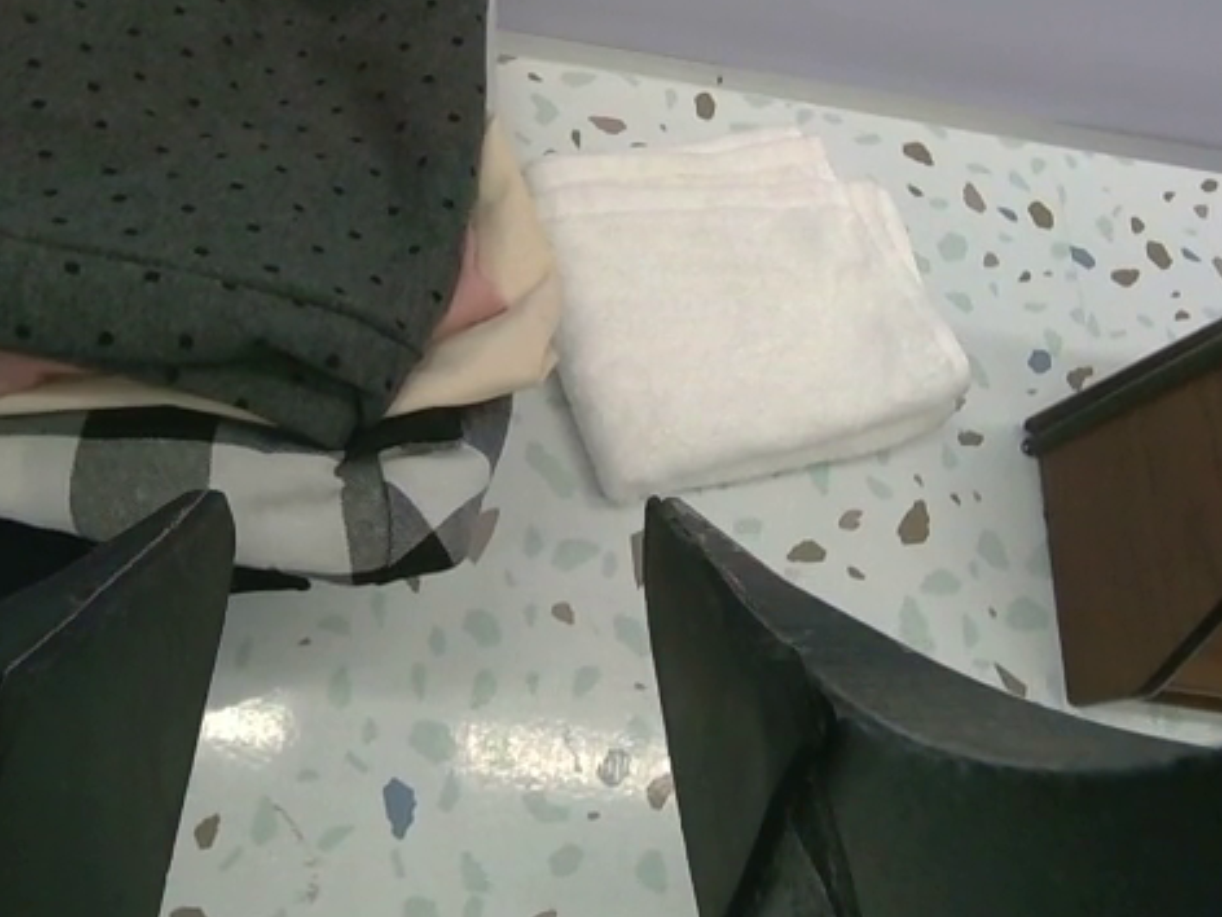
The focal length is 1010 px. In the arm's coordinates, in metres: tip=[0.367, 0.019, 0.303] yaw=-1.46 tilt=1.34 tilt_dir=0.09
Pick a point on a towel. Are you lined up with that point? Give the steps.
Towel: pixel (752, 330)
Going straight down, the gripper lands at: (384, 755)
Gap right in the image ~ 0.165 m
Gap up in the image ~ 0.187 m
Image right, in the arm's axes = (cos(yaw), sin(yaw)) = (cos(-1.46), sin(-1.46)) = (0.111, -0.994)
Image up, in the arm's axes = (-sin(yaw), cos(yaw)) = (0.994, 0.111)
Move = gap right * image right + gap up * image up = 0.165 * (0.111, -0.994) + 0.187 * (0.994, 0.111) = (0.204, -0.143) m
Goal = tip + move = (0.367, 0.019) + (0.204, -0.143) = (0.571, -0.124) m
Length of the move = sqrt(0.204**2 + (-0.143)**2) = 0.249 m
Lined up (within 0.02 m)? 0.249 >= 0.02, so no
